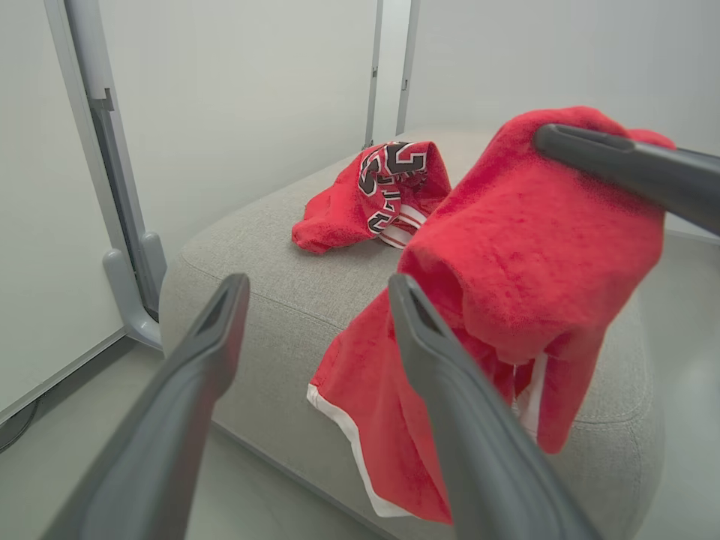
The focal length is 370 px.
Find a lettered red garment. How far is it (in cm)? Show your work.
Pixel: (388, 190)
Edges: (331, 247), (436, 149)
Size in pixels = √((436 − 331)² + (247 − 149)²) = 144 px
True size ≈ 14.3 cm
Distance from the camera = focal length × true size / size in pixels = 370 × 14.3 / 144 = 36.7 cm
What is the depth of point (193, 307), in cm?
42.5
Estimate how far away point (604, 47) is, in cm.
97.6
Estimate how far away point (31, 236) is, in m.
0.520
